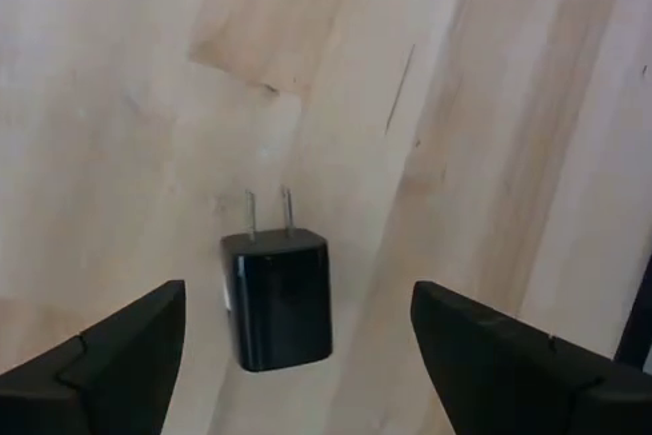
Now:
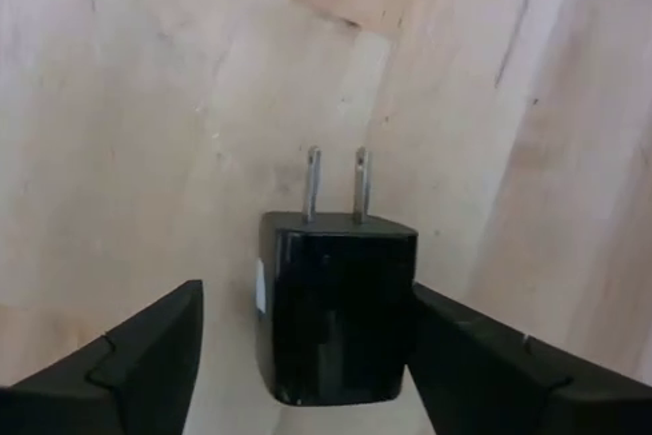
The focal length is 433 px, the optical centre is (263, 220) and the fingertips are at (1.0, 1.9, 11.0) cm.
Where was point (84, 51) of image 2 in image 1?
[68, 111]
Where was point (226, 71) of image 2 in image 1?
[177, 128]
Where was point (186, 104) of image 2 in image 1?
[147, 152]
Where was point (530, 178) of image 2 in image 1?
[416, 200]
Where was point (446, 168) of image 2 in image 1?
[348, 194]
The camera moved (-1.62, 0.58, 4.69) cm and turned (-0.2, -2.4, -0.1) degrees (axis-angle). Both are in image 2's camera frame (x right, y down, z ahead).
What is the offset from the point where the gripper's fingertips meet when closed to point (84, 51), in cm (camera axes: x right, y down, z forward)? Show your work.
In image 1: (68, 111)
Lens distortion: small
With the camera's turn undone = (68, 111) rotated by (0.2, 2.4, 0.1) degrees = (89, 111)
Parallax in y = 111 - 51 = 60 px
Pixels from centre = 111 - 220 = -109 px
Depth = (focal length * move down - pixels from centre * move ahead) / parallax = (433 * 0.58 - (-109) * 4.69) / 60 = (251.14 - (-511.21)) / 60 = 762.35 / 60 = 12.7 cm
Right of the camera = (x - centre x) * depth / focal length = (84 - 263) * 12.7 / 433 = -5.3 cm
Down from the camera = (y - centre y) * depth / focal length = (51 - 220) * 12.7 / 433 = -5.0 cm
Offset = (right, down, depth) - fingertips = (-5.3, -5.0, 12.7) - (1.0, 1.9, 11.0) = (-6.3, -6.9, 1.7) cm
If I closed now, would that point be between the fingertips? no
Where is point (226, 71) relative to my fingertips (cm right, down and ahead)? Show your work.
In image 1: (177, 128)
Lens distortion: small
With the camera's turn undone = (177, 128) rotated by (0.2, 2.4, 0.1) degrees = (196, 127)
Parallax in y = 127 - 71 = 56 px
Pixels from centre = 127 - 220 = -93 px
Depth = (focal length * move down - pixels from centre * move ahead) / parallax = (433 * 0.58 - (-93) * 4.69) / 56 = (251.14 - (-436.17)) / 56 = 687.31 / 56 = 12.3 cm
Right of the camera = (x - centre x) * depth / focal length = (226 - 263) * 12.3 / 433 = -1.1 cm
Down from the camera = (y - centre y) * depth / focal length = (71 - 220) * 12.3 / 433 = -4.2 cm
Offset = (right, down, depth) - fingertips = (-1.1, -4.2, 12.3) - (1.0, 1.9, 11.0) = (-2.1, -6.1, 1.3) cm
If I closed now, would that point be between the fingertips? no
